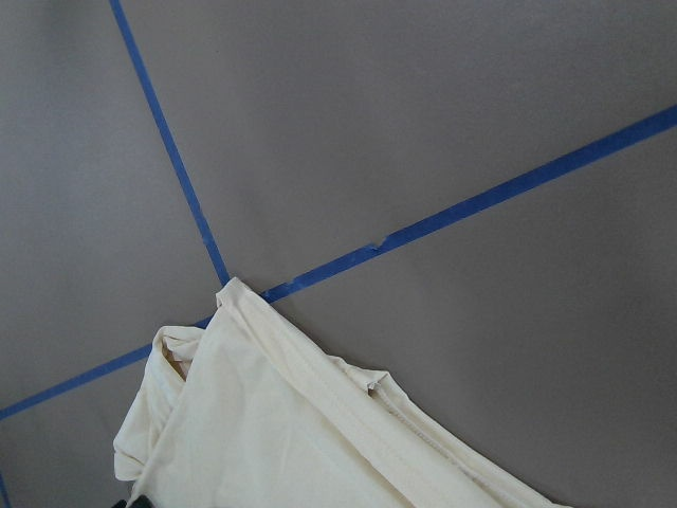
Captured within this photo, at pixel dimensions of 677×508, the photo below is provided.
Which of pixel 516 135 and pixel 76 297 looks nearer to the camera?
pixel 516 135

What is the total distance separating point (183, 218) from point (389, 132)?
0.185 m

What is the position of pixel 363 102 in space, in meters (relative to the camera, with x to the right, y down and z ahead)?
(0.015, -0.099, 0.323)

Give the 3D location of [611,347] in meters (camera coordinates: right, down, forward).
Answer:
(0.153, 0.054, 0.274)

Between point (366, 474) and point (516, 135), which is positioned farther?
point (366, 474)

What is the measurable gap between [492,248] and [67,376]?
1.373ft

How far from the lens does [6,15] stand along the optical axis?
0.468m

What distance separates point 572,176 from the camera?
27.5 cm

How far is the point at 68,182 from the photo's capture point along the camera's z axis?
451 millimetres

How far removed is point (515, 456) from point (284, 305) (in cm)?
18.3

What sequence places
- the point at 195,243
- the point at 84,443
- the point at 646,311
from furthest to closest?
the point at 84,443, the point at 195,243, the point at 646,311

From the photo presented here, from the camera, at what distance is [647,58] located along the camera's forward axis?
10.07 inches

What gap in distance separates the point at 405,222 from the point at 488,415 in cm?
13.2

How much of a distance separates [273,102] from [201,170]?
0.082 meters

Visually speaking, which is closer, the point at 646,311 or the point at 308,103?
the point at 646,311

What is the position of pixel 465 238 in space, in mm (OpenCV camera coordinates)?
(78, -9, 302)

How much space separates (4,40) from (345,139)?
1.252ft

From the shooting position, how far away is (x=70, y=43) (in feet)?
1.426

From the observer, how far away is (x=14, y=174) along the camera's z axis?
1.585ft

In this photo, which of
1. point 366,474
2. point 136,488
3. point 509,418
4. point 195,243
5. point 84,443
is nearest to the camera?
point 509,418

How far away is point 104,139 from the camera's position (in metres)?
0.427

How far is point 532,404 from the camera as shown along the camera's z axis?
29.5cm

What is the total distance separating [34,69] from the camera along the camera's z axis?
45.8 centimetres
